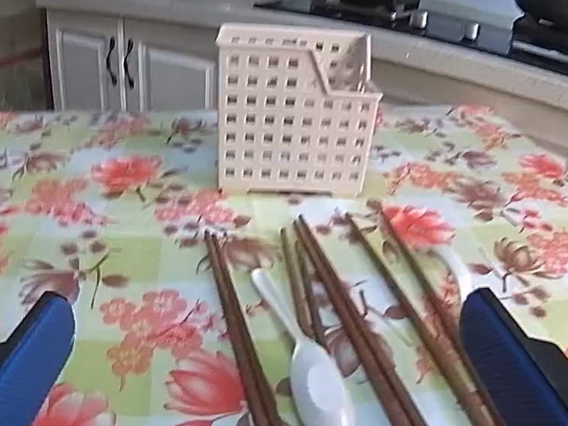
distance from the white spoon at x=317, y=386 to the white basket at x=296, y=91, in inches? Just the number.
9.9
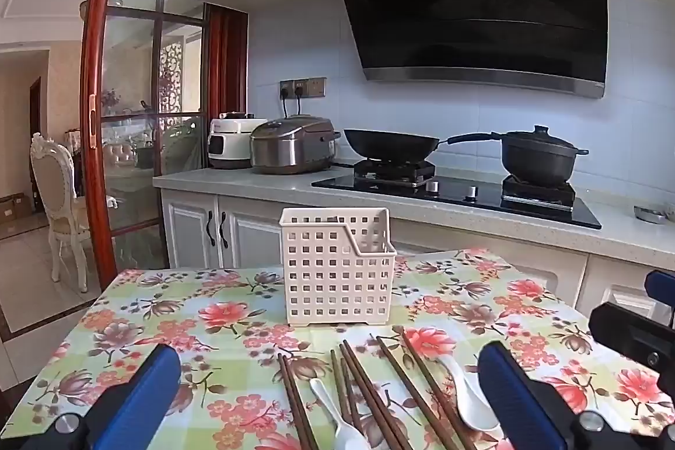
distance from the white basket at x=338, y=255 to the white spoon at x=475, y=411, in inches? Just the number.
9.8
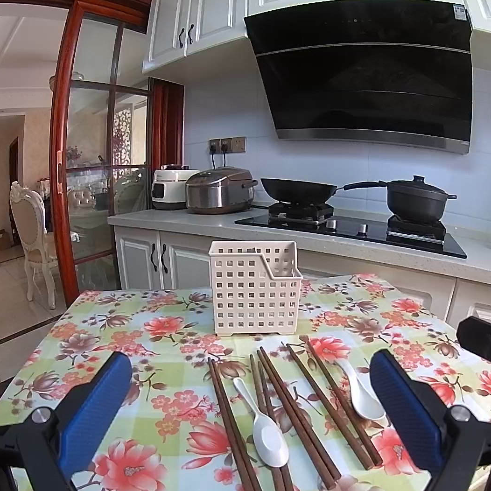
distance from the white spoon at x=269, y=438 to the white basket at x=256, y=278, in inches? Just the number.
9.9
